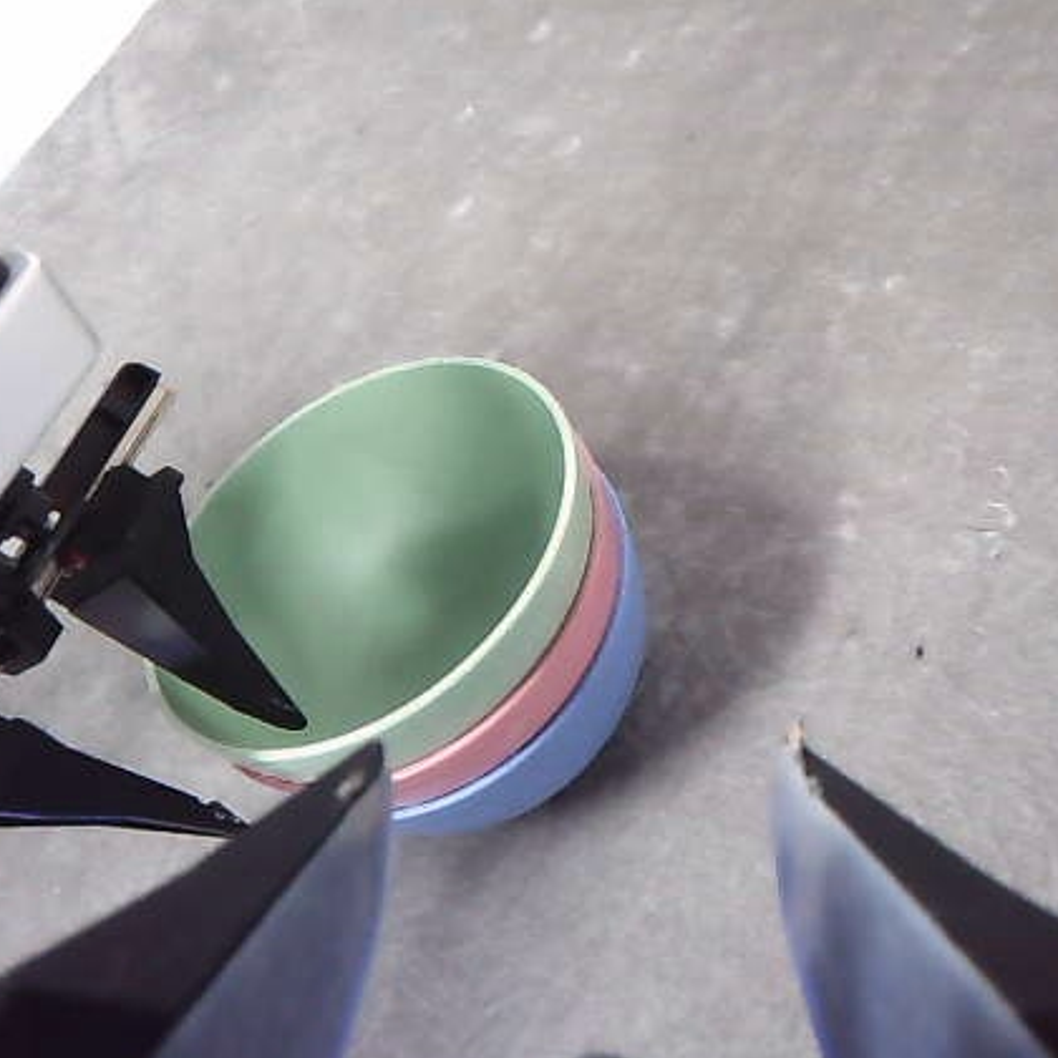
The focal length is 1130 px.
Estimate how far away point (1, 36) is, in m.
0.84
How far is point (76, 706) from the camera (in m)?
0.52
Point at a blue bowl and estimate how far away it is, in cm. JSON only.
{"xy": [550, 762], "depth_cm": 34.2}
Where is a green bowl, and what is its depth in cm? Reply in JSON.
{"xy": [394, 542], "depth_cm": 42.4}
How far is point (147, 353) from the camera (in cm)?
65.0
